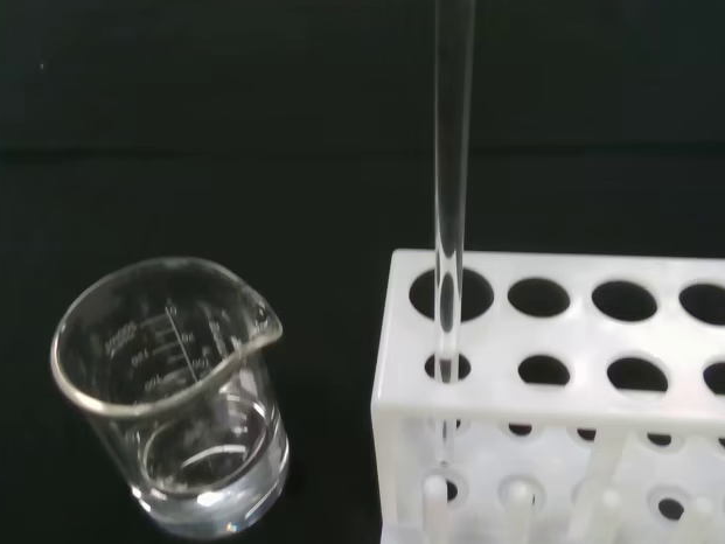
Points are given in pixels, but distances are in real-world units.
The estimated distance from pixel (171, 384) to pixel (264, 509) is 6.5 centimeters.
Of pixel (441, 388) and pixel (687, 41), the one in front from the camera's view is pixel (441, 388).
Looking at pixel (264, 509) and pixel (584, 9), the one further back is pixel (584, 9).
